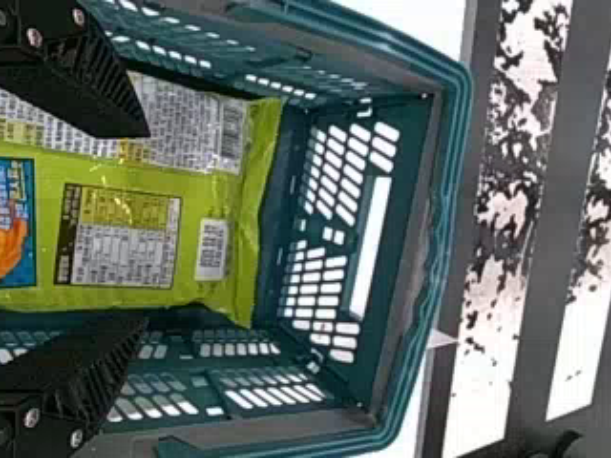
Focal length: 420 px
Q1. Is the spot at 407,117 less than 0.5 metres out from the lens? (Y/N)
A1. Y.

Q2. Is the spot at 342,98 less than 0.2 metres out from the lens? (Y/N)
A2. N.

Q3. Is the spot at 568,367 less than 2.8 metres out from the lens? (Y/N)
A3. Y.

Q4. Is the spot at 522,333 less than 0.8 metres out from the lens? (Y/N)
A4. N.

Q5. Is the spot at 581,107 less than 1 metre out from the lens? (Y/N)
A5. N.

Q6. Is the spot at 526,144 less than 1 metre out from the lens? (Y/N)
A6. N.

